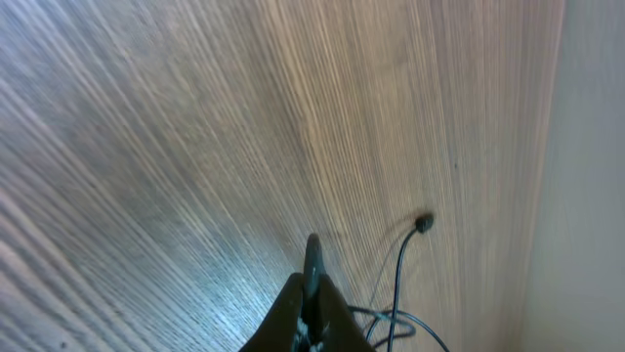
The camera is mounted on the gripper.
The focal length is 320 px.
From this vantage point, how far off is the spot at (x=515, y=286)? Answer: Close to 56.5 cm.
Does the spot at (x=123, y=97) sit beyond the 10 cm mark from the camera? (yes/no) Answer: yes
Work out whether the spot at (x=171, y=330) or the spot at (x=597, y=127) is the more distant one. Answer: The spot at (x=597, y=127) is the farther one.
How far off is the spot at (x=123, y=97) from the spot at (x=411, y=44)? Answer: roughly 18.1 cm
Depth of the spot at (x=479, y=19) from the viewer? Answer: Its depth is about 25.9 cm.
